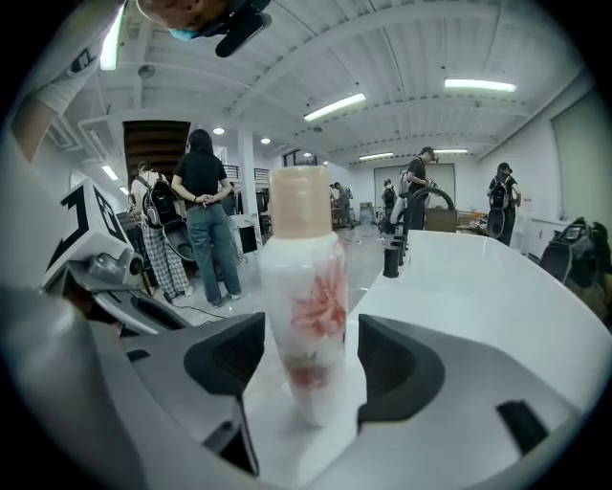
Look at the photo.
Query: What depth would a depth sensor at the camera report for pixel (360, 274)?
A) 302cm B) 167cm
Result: B
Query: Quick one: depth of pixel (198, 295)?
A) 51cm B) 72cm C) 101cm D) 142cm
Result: D
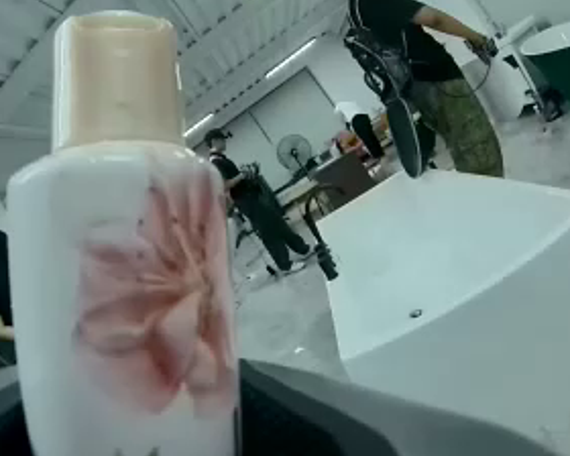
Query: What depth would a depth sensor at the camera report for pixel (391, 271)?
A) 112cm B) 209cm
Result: B
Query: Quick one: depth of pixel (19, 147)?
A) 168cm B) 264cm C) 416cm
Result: B
